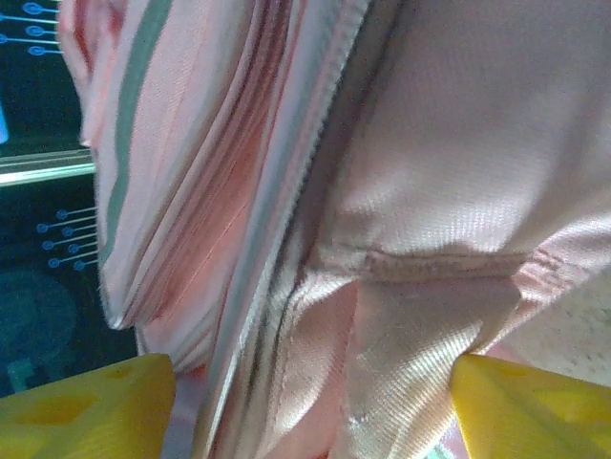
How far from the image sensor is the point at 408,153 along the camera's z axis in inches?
3.04

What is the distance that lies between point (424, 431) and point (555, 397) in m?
0.04

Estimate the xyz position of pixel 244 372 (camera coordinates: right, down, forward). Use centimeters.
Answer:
(-1.4, 3.2, 8.5)

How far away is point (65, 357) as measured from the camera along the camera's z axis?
27.46 inches

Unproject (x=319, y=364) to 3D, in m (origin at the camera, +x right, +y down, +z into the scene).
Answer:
(0.003, 0.032, 0.091)

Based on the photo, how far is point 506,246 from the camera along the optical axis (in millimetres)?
90

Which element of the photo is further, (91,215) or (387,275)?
(91,215)

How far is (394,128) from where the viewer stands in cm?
7.6

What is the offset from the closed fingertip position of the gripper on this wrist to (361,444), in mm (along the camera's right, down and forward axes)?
(12, 19, 1)

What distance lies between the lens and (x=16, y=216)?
0.71 m

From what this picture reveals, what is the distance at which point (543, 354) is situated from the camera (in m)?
0.16

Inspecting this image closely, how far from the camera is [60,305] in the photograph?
0.71m

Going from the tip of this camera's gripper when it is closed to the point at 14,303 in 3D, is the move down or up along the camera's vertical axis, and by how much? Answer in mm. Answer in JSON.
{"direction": "down", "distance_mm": 94}

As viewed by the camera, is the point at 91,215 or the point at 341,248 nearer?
the point at 341,248

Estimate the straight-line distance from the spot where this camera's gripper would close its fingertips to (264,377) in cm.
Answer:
1.3

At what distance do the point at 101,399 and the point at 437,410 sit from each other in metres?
0.08

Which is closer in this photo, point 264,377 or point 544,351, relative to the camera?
point 264,377

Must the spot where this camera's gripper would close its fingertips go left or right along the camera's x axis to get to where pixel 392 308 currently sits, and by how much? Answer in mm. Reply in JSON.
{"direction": "right", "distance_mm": 18}

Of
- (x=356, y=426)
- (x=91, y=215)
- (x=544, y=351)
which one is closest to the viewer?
(x=356, y=426)

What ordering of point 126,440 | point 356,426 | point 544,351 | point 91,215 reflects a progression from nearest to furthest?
point 126,440
point 356,426
point 544,351
point 91,215

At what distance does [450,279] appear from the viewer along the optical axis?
0.295 ft

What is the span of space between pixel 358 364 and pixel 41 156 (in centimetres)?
85.7

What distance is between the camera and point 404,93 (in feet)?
0.24

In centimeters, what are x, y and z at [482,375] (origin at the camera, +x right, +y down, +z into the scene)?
(3.7, 3.0, 7.7)

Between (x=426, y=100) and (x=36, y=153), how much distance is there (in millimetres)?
866

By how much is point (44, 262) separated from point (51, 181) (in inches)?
6.65

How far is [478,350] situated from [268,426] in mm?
56
